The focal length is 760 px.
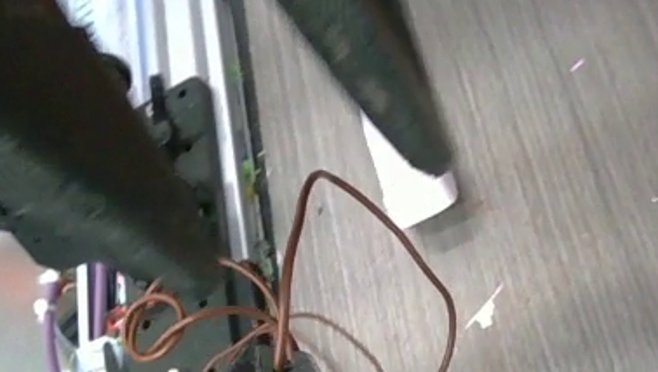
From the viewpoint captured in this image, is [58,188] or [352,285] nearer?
[58,188]

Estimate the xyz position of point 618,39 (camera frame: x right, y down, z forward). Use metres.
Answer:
(0.128, -0.064, 0.351)

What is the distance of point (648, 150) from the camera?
1.062 feet

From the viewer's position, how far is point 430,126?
120mm

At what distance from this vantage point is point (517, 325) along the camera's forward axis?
0.320 m

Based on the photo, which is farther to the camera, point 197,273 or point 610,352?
point 610,352

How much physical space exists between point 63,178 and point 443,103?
0.948 feet

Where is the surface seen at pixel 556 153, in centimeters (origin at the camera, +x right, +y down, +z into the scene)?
(10.0, -1.3, 34.3)

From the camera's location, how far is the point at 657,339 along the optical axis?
291 millimetres

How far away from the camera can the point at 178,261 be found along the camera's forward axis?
13.2cm

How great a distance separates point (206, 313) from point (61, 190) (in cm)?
28.0

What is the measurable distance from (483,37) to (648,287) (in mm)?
151

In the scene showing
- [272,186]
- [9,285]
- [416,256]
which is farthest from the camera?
[9,285]

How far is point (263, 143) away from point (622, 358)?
0.226 m

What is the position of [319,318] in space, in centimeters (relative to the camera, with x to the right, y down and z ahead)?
(-0.5, 6.6, 36.7)

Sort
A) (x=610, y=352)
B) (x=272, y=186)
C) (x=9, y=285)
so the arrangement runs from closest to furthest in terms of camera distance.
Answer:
1. (x=610, y=352)
2. (x=272, y=186)
3. (x=9, y=285)

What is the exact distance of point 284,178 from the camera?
1.364 ft

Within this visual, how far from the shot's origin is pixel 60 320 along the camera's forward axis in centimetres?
45.6

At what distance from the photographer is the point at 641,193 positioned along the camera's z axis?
0.317 metres

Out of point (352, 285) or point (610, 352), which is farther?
point (352, 285)

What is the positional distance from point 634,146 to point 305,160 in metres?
0.165

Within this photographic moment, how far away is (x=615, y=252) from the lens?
0.313 meters

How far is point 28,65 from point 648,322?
0.840 feet
